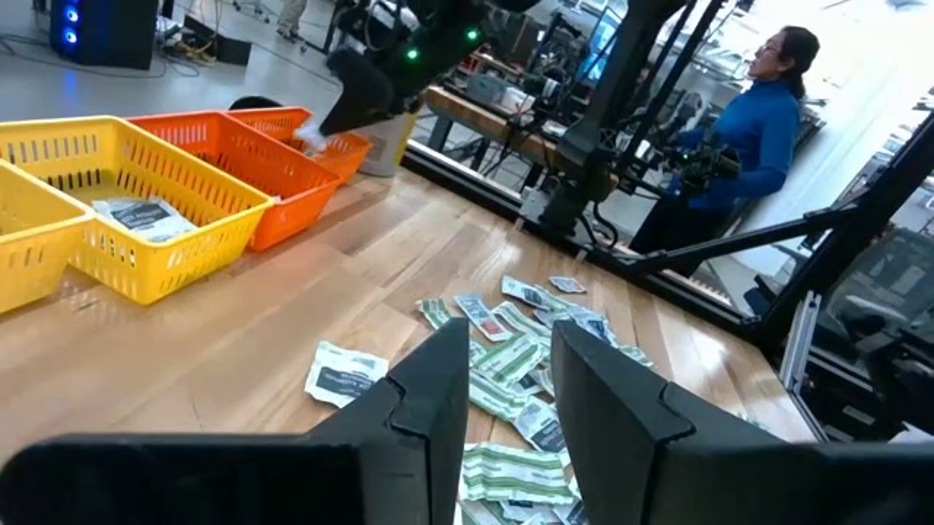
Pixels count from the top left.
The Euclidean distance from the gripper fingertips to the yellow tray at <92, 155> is 16.0 inches.
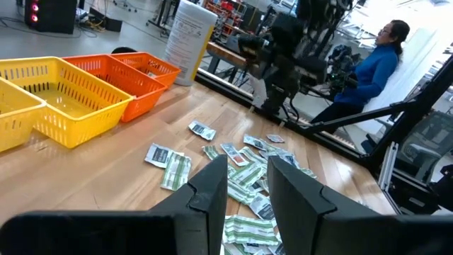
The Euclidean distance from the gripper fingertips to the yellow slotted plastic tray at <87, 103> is 14.5 inches.
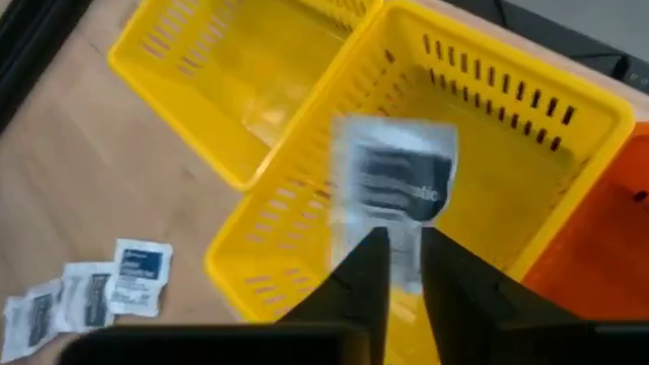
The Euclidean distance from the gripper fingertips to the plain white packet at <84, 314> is 11.1 inches.
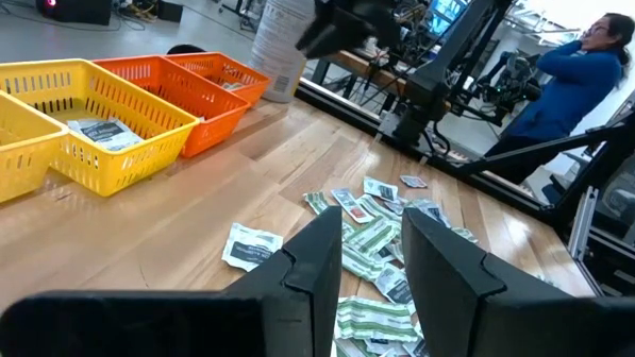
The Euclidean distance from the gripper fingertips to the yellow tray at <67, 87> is 16.0 inches.
